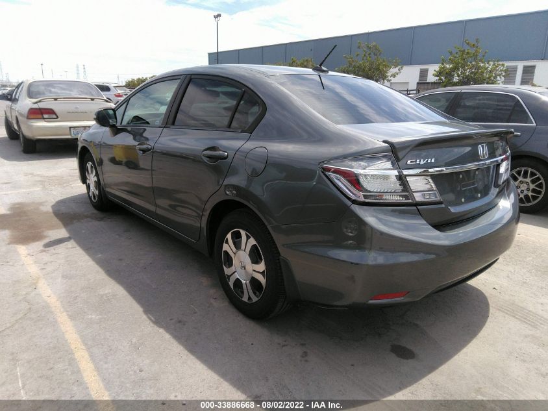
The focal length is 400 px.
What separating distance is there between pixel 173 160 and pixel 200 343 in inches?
55.9

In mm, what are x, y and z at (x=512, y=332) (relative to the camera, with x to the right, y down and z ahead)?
(1549, 822, 2585)

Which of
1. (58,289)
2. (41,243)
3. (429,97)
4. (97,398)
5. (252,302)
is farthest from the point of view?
(429,97)

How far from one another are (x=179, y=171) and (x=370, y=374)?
1936 mm

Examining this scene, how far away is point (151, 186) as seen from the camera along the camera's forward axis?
3.49 meters

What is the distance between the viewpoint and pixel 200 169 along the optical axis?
284cm

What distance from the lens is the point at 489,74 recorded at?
22.4m

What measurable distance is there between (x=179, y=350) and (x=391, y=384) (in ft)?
4.00

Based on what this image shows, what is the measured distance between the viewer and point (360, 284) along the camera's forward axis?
1.99m

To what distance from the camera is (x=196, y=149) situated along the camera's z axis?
2.90 metres

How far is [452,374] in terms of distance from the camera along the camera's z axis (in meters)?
2.20

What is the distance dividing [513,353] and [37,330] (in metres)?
2.95

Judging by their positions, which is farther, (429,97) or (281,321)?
(429,97)

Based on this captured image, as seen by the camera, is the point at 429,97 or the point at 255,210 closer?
the point at 255,210

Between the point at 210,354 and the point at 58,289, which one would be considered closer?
the point at 210,354

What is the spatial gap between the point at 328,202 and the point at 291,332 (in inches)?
40.2

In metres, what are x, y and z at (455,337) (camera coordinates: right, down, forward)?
(1.15, 0.84, 2.52)

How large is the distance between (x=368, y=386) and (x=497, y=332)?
41.8 inches

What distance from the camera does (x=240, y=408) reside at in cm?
196

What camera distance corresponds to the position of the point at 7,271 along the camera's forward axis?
3359mm

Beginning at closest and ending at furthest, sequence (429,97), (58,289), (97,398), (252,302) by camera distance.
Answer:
(97,398) → (252,302) → (58,289) → (429,97)

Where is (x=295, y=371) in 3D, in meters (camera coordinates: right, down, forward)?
(0.12, 0.92, 2.21)

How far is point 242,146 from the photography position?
2.55 m
